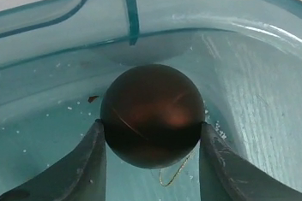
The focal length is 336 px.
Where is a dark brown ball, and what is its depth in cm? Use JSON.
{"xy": [152, 108], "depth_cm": 13.6}
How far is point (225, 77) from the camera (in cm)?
18.1
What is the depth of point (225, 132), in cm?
18.4
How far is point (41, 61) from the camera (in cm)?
15.1
